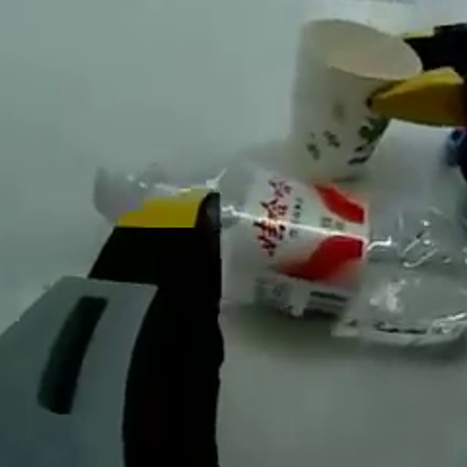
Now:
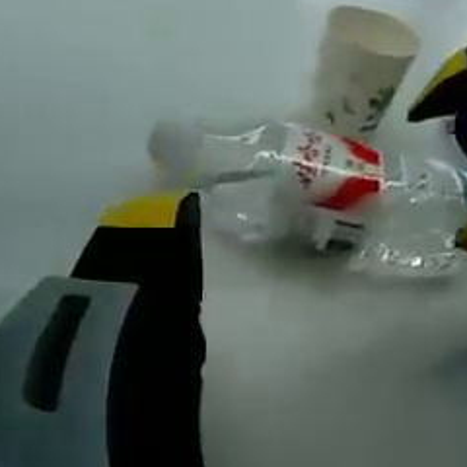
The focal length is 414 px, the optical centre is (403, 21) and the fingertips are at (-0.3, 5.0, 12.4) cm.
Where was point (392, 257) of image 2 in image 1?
[385, 320]
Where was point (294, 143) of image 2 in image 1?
[258, 196]
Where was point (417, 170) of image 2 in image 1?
[412, 224]
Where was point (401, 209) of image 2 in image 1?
[392, 270]
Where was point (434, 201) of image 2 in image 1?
[433, 261]
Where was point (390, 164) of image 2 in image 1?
[377, 218]
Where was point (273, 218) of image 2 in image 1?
[235, 284]
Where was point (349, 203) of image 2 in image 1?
[326, 272]
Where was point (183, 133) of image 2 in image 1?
[126, 182]
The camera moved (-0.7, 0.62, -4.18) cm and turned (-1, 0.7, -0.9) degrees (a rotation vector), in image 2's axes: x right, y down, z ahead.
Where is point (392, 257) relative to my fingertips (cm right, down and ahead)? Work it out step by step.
Same point in image 1: (385, 320)
Lens distortion: too large to triangulate
Estimated depth ≈ 18.6 cm
Right of the camera ≈ -0.6 cm
Down from the camera ≈ 12.0 cm
Offset = (right, down, depth) − fingertips = (-0.6, 12.0, 18.6) − (-0.3, 5.0, 12.4) = (-0.3, 7.0, 6.2) cm
Between the fingers? no
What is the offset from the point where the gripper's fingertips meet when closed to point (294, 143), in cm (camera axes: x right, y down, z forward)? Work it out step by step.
Same point in image 1: (258, 196)
Lens distortion: too large to triangulate
Estimated depth ≈ 18.3 cm
Right of the camera ≈ -5.1 cm
Down from the camera ≈ 5.7 cm
Offset = (right, down, depth) − fingertips = (-5.1, 5.7, 18.3) − (-0.3, 5.0, 12.4) = (-4.8, 0.7, 5.9) cm
Between the fingers? no
